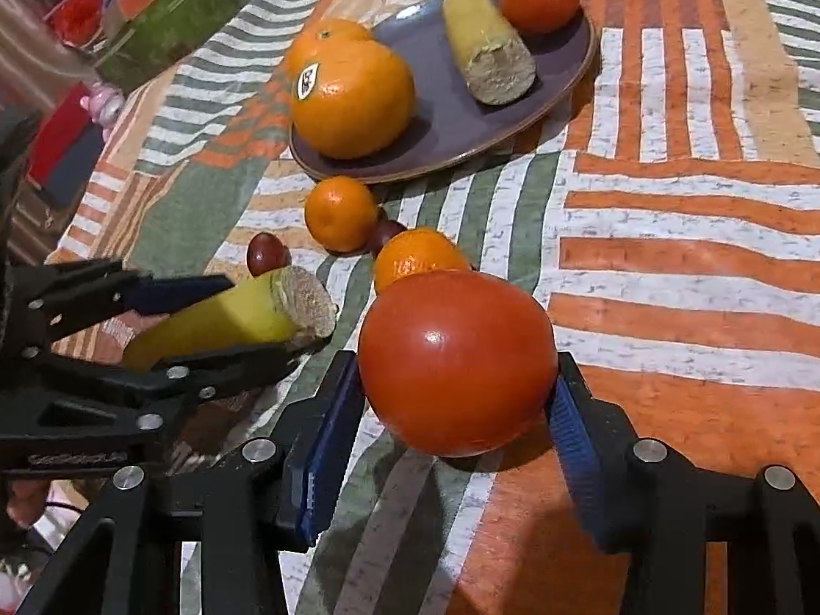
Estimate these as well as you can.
[request] Tell me which of the dark purple plate and the large tomato near <456, 352> sits nearer to the lens.
[reply] the large tomato
[request] Q: distance between the dark purple plate near <448, 130> and the large tomato near <456, 352>, in cm?
[reply] approx. 16.3 centimeters
[request] How wide is the large tomato near <456, 352> where the fingers would close on it, in cm?
[reply] approx. 4.7 centimeters
